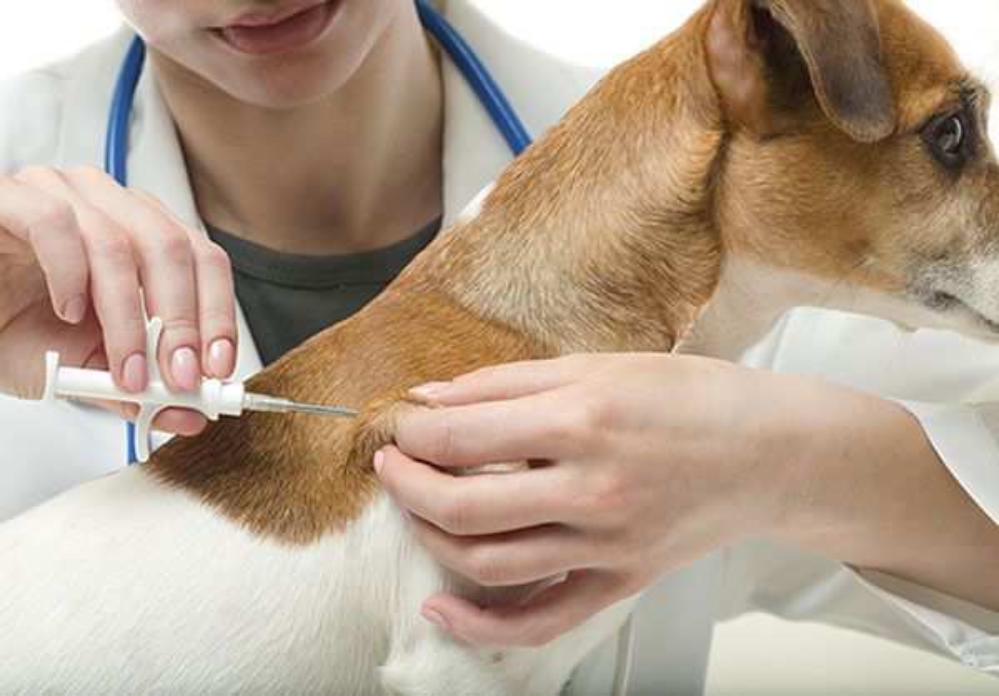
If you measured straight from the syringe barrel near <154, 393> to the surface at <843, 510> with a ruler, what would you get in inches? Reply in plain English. The segment joining the syringe barrel near <154, 393> and the surface at <843, 510> has a length of 11.7 inches.
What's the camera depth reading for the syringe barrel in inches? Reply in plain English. The estimated depth of the syringe barrel from the camera is 36.3 inches.
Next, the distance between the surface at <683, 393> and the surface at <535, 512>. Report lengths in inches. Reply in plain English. In the real scene, the surface at <683, 393> and the surface at <535, 512> are separated by 3.2 inches, point to point.
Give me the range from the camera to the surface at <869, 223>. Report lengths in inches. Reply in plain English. Measured from the camera, the surface at <869, 223> is 38.5 inches away.
